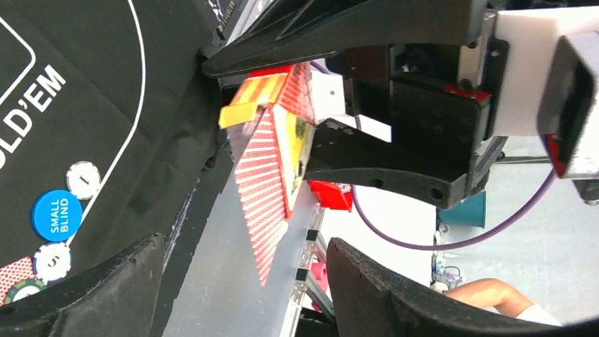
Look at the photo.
1. Tell me the width of the blue button at column 58, row 207 in the real world. Report lengths in cm.
The blue button at column 58, row 207 has a width of 4.7 cm.
2. distance camera the blue button at column 58, row 207
Report lengths in cm.
Along the camera's viewing axis, the blue button at column 58, row 207 is 35.9 cm out.
